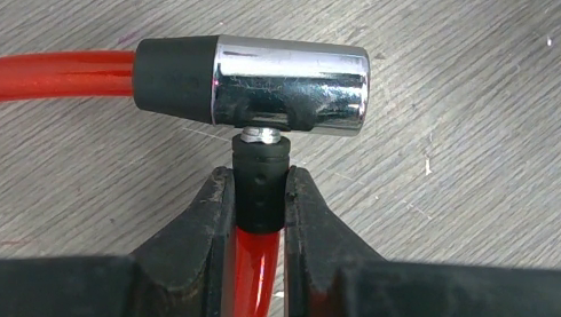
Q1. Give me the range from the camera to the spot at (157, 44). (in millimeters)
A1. It's about 125 mm away.

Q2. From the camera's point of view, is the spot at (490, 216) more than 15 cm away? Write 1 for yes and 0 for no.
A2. 1

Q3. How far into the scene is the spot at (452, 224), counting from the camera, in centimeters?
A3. About 21 cm.

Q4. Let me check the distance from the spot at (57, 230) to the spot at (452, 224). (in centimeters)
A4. Just about 16 cm.

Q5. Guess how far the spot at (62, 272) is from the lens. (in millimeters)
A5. Estimated at 34 mm.

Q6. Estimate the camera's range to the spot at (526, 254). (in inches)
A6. The camera is 9 in from the spot at (526, 254).

